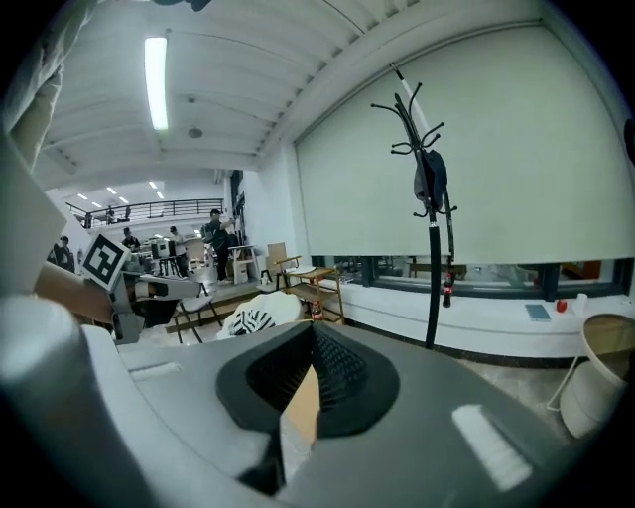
**Question:** Looking at this photo, what's the depth of point (297, 231)?
**Answer:** The camera is 2.02 metres from point (297, 231).

**Question:** Is the distance from the camera to point (296, 131) smaller than the distance from the camera to point (399, 284)? (yes/no)
**Answer:** No.

**Question:** Distance of point (269, 316) from the lens?
**Answer:** Its depth is about 1.26 metres.

**Question:** Where along the depth axis is point (268, 271), counting from the camera?
**Answer:** Its depth is about 2.09 metres.

**Question:** At what distance from the camera does point (381, 124) appear?
**Answer:** The depth is 1.04 metres.

**Question:** does point (192, 327) sit further than 0.5 metres away from the lens
(yes/no)
**Answer:** Yes.

